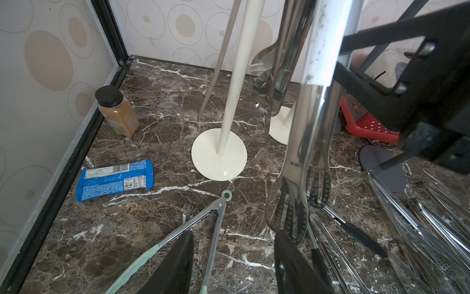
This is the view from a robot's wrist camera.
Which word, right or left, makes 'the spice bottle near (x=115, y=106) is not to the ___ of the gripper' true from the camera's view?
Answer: right
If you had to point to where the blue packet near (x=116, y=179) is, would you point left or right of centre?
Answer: left
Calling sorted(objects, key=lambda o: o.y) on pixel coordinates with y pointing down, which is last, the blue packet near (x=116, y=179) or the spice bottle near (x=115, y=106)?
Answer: the blue packet
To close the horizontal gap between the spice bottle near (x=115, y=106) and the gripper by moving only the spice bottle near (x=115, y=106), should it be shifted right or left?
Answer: right
